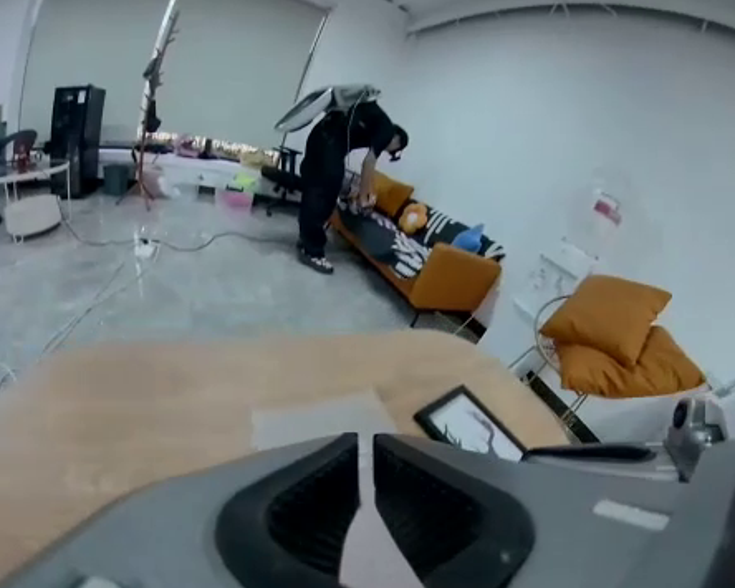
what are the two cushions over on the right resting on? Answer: a round-backed chair
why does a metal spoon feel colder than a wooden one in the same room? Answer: metal conducts heat away from your hand faster than wood does.
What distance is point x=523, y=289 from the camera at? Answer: ~4.3 feet
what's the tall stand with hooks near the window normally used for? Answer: hanging coats and bags
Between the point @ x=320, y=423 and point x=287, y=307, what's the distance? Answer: ~3.6 feet
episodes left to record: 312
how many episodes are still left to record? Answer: there are 312 episodes left to record.
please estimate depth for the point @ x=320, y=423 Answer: ~1.0 feet
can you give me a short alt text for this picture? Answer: a person in dark clothes bends over an orange sofa in a bright room, seen past a gripper and a wooden table.
